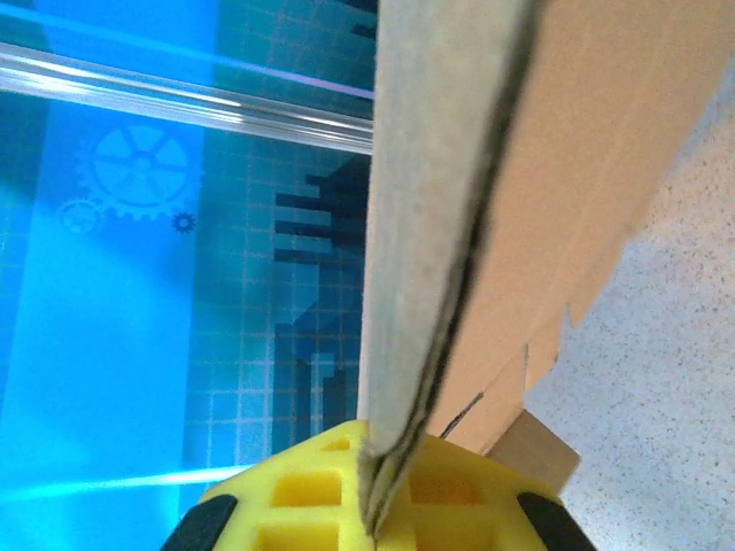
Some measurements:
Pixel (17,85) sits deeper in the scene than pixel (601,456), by 10 cm.
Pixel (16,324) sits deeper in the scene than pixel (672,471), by 12 cm.
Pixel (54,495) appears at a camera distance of 50 cm.
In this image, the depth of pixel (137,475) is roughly 53 cm.
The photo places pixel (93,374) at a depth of 53 cm.
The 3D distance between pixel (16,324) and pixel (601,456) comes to 66 cm.
